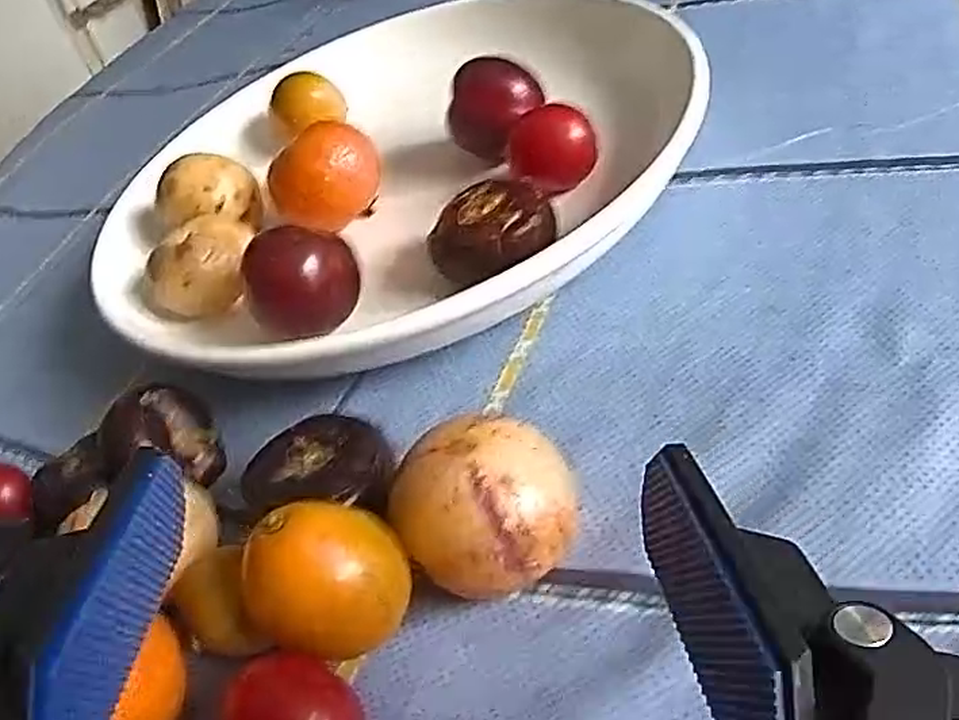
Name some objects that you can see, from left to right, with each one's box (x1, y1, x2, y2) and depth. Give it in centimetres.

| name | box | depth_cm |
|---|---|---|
| dark brown mushroom | [31, 432, 108, 533] | 24.8 |
| dark brown mushroom | [97, 383, 226, 487] | 24.3 |
| dark brown mushroom | [239, 413, 395, 518] | 21.6 |
| orange tangerine | [268, 120, 381, 233] | 31.0 |
| round beige fruit | [387, 414, 579, 600] | 17.2 |
| dark brown mushroom | [426, 176, 557, 287] | 25.6 |

